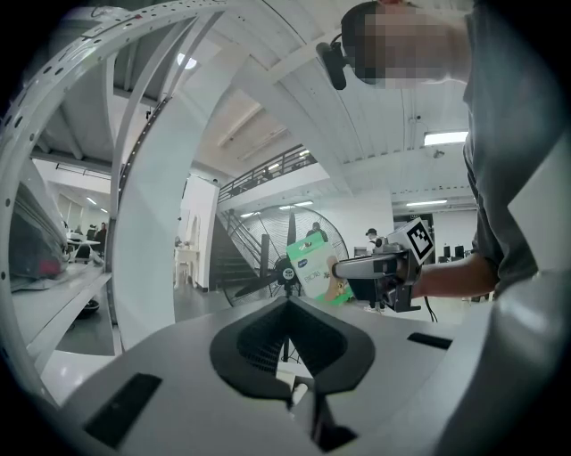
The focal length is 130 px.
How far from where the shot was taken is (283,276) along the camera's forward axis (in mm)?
728

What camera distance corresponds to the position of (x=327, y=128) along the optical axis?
1.821 m

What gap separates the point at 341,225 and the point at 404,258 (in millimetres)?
3641

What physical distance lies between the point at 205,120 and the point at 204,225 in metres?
2.439

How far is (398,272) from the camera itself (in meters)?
0.171

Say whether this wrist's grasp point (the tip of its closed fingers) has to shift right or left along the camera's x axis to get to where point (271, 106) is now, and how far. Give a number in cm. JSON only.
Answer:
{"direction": "left", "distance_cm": 16.2}

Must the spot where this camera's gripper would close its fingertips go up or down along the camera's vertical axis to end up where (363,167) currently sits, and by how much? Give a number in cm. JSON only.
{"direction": "up", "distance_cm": 130.9}

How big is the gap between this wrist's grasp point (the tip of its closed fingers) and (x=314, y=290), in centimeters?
11.0

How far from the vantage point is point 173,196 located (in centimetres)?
44.6

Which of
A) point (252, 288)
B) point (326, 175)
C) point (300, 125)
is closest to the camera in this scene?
point (252, 288)

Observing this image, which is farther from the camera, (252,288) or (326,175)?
(326,175)

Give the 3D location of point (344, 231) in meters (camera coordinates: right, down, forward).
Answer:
(1.629, 0.094, 3.464)

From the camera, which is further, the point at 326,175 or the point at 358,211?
the point at 358,211

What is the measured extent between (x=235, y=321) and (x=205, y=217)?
9.933 feet

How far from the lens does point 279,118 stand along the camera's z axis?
1433 millimetres

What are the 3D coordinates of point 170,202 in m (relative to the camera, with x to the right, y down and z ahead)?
(-0.455, -0.100, 0.437)

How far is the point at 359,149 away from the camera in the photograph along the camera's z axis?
2156 mm

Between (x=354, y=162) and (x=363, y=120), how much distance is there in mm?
1086

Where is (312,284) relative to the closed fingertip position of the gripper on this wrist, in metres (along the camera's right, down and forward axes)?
(0.037, 0.038, 0.093)

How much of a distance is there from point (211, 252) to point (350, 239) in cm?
332.2

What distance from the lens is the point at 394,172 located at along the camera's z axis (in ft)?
7.884

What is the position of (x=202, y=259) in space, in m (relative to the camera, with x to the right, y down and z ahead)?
(-1.653, 0.641, 2.398)

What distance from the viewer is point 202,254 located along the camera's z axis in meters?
2.415

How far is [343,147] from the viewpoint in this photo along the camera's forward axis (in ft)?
7.221

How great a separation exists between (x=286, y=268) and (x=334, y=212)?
3384mm

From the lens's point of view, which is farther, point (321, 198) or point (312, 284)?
point (321, 198)

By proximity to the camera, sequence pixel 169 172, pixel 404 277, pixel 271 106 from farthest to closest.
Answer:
pixel 271 106
pixel 169 172
pixel 404 277
